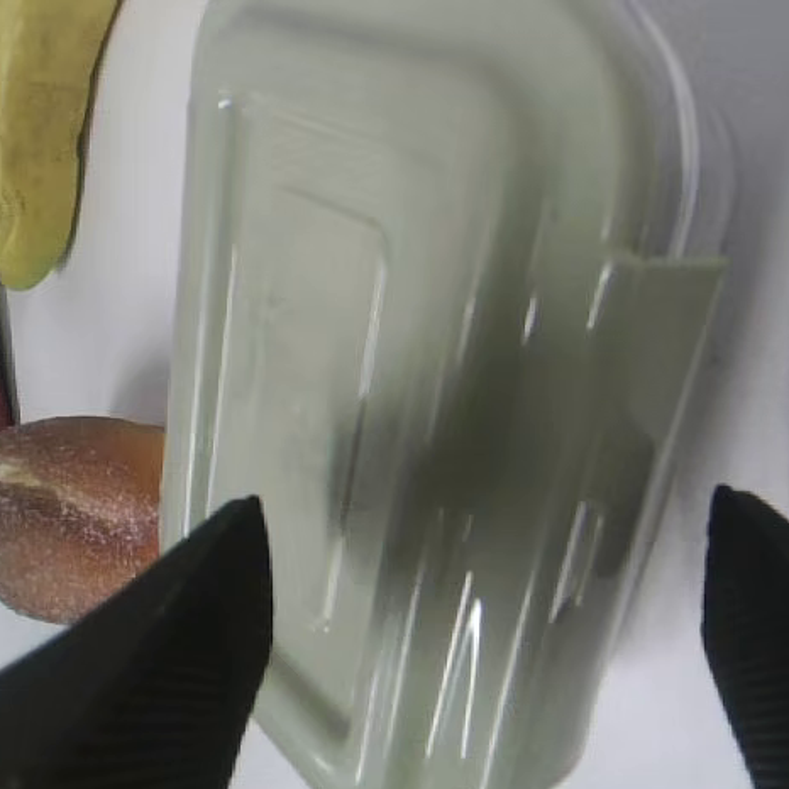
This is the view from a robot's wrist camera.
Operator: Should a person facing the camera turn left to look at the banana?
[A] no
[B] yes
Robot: A
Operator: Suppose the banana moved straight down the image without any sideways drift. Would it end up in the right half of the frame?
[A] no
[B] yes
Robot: A
